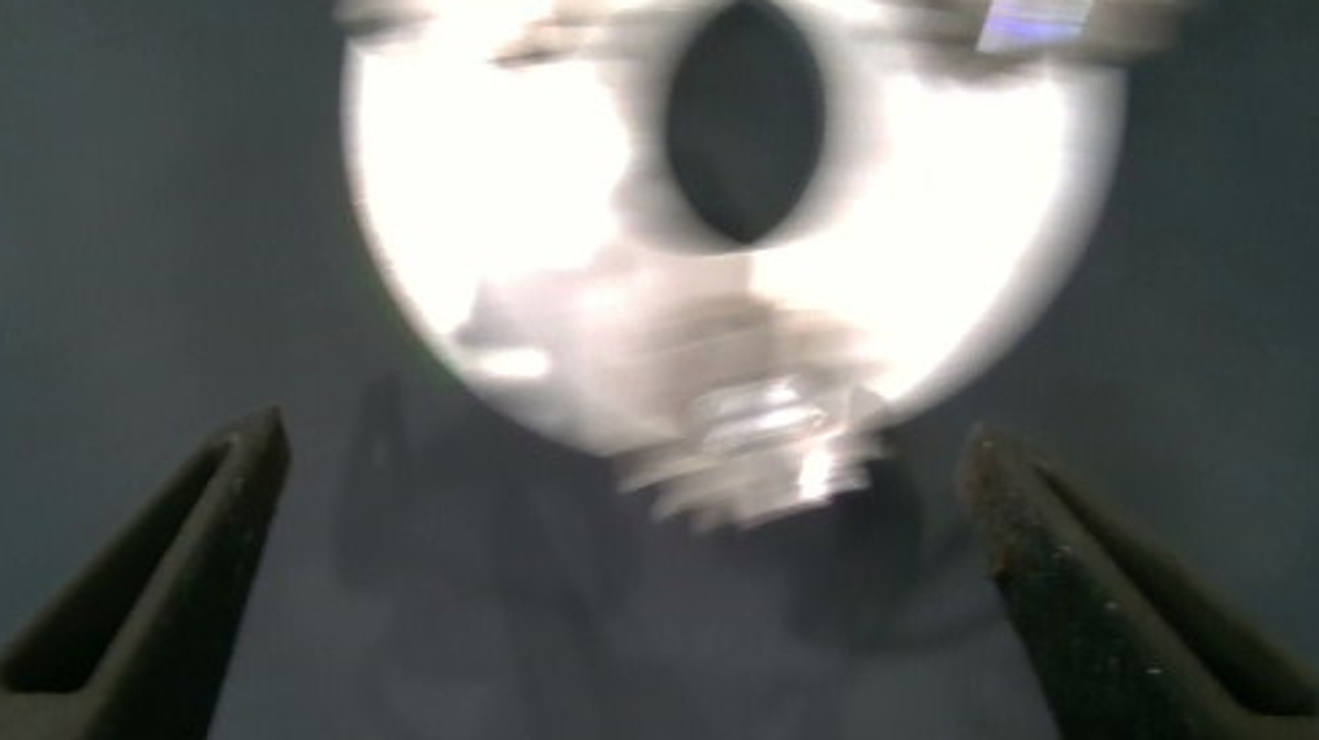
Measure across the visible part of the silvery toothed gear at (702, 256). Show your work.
Real span ≈ 14.8 cm
Edge pixels: (378, 256), (1075, 256)
Span in the image = 1075 - 378 = 697 px
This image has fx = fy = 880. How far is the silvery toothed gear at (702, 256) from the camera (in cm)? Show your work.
Distance = focal length · real span / span in the image = 880 · 14.8 / 697 = 18.7 cm
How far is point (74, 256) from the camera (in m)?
0.183
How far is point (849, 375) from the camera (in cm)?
18.4
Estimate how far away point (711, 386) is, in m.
0.185
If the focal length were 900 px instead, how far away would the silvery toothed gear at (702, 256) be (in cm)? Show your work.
Distance = focal length · real span / span in the image = 900 · 14.8 / 697 = 19.1 cm
